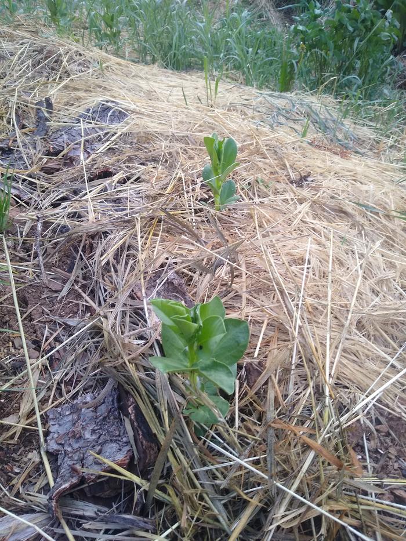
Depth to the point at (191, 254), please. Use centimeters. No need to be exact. Approximately 75 cm
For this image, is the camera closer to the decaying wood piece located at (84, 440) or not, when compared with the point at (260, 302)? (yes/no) Yes
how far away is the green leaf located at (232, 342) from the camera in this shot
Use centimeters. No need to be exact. Approximately 57 cm
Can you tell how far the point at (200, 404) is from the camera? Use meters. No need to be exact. Approximately 0.57 m
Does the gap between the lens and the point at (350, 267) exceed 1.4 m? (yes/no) No
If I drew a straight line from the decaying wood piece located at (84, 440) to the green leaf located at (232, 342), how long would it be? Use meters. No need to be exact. Approximately 0.19 m
